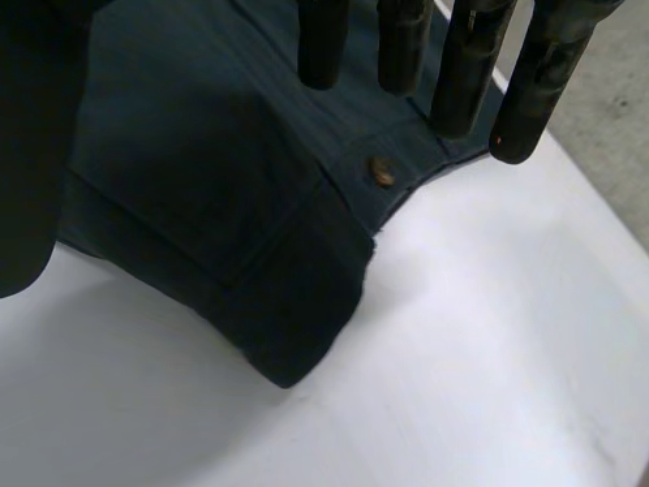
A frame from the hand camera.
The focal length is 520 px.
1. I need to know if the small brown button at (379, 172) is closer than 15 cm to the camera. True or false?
False
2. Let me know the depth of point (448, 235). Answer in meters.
Approx. 0.318 m
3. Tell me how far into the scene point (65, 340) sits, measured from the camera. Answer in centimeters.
Approx. 14.5 cm
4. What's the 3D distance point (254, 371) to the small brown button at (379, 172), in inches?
Approx. 5.9 in
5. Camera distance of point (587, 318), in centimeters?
Approx. 37.2 cm
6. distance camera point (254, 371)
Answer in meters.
Approx. 0.178 m
